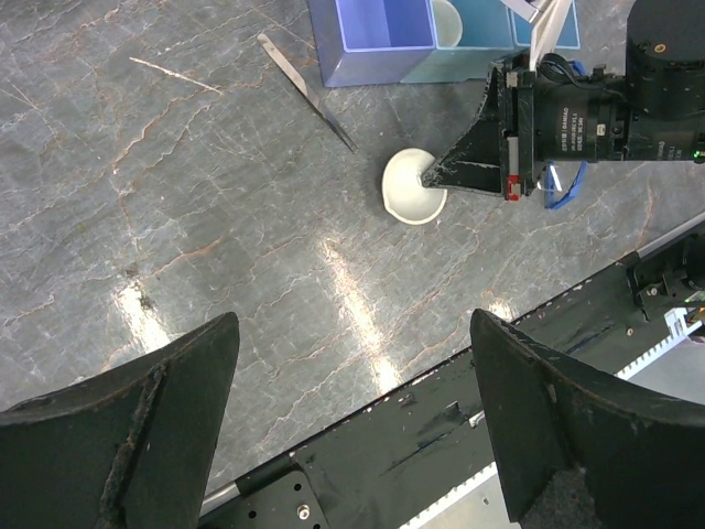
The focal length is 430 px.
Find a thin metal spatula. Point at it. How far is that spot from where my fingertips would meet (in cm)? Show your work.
Where the fingertips would meet: pixel (353, 320), depth ≈ 14.9 cm
Thin metal spatula: pixel (314, 99), depth ≈ 36.8 cm
Ahead = object depth - fingertip depth = 36.8 - 14.9 = 21.9 cm
Right of the fingertips ≈ -3.6 cm
Down from the fingertips ≈ -16.1 cm
Total distance = √(ahead² + right² + down²) = √(21.9² + (-3.6)² + (-16.1)²) = 27.4 cm
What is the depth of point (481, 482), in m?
0.421
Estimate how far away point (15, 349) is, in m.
0.297
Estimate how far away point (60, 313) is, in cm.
30.6
